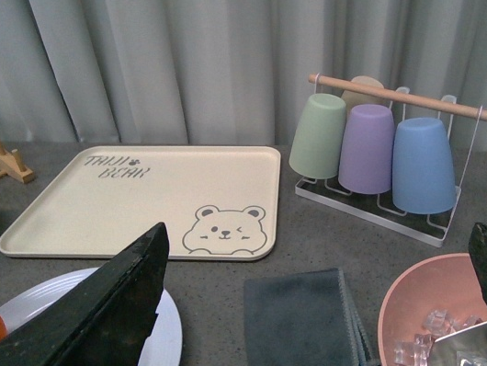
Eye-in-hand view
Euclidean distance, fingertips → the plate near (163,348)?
I'd put it at 32.4 centimetres.
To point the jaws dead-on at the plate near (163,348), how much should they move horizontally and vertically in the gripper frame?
You'd move 12.2 centimetres left and 27.0 centimetres down.
